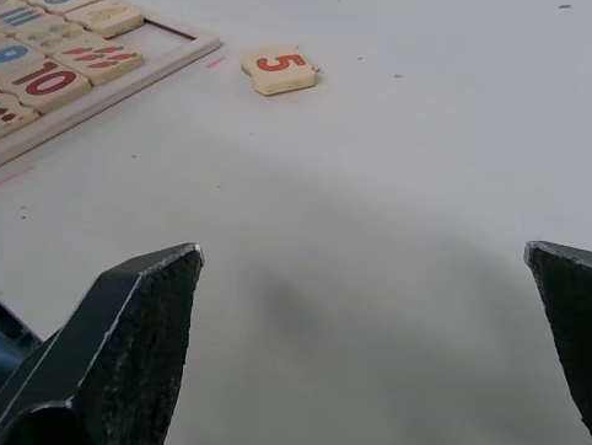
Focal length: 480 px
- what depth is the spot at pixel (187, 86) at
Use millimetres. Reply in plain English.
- Maybe 217 millimetres.
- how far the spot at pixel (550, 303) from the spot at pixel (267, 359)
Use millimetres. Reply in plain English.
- It comes to 67 millimetres.
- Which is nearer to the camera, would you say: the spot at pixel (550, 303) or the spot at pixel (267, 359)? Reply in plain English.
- Pretty sure it's the spot at pixel (550, 303).
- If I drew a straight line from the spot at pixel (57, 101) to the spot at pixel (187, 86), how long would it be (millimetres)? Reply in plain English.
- The distance is about 54 millimetres.
